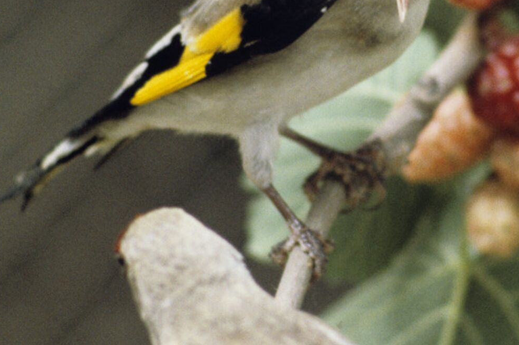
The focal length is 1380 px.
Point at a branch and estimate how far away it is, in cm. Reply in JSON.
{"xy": [389, 144], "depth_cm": 30.5}
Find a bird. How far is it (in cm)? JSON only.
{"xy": [282, 32], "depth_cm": 29.9}
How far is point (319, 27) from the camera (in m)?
0.303
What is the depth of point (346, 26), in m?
0.301
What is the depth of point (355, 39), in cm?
30.2
